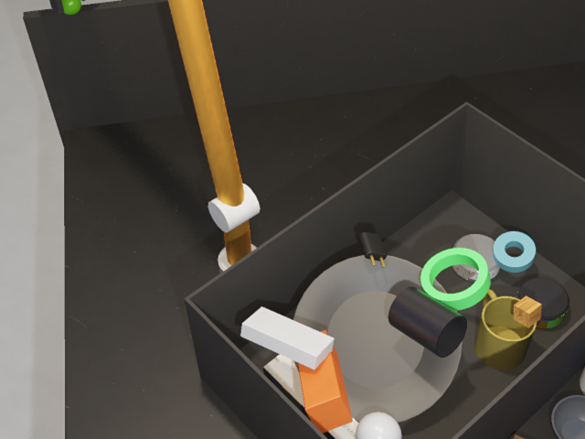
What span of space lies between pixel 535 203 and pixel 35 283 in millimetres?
1413

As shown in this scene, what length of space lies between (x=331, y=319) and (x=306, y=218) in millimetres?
167

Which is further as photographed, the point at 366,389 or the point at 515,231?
the point at 515,231

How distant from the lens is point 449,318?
4.040 ft

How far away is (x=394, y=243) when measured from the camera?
5.110 ft

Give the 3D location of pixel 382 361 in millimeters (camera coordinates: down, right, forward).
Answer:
(219, 139, 1337)

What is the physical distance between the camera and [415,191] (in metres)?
1.531

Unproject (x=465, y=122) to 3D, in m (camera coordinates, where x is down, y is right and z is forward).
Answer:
(-0.168, 0.299, 1.498)

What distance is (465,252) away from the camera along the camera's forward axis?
132.9 cm

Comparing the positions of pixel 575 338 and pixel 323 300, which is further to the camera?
pixel 323 300

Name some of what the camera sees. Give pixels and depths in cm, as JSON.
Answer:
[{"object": "mug", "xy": [505, 327], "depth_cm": 143.5}]

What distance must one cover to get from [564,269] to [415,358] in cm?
35.2

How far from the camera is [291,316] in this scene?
1.462 m

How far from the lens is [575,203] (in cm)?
139.5

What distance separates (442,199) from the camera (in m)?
1.622

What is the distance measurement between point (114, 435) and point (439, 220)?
0.683m

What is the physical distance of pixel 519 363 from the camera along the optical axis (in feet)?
4.556

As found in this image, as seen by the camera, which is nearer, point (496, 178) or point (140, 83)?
point (496, 178)
